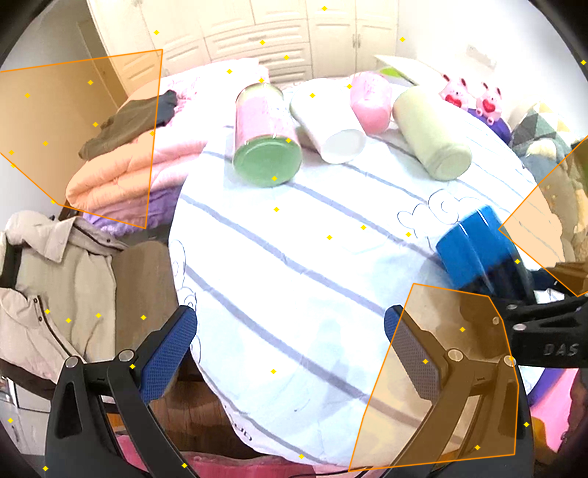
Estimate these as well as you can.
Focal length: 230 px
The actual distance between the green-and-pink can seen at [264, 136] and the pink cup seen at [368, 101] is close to 5.6 inches.
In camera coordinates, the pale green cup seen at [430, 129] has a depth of 7.2 inches.
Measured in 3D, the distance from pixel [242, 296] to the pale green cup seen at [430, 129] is 9.7 inches.
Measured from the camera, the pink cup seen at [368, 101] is 8.6 inches away.
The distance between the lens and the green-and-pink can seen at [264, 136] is 7.0 inches.
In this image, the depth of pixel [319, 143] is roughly 8.2 inches.
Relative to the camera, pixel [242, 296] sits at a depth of 6.8 inches.
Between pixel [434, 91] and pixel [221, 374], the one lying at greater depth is pixel [434, 91].
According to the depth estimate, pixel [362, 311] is 6.2 inches from the camera.
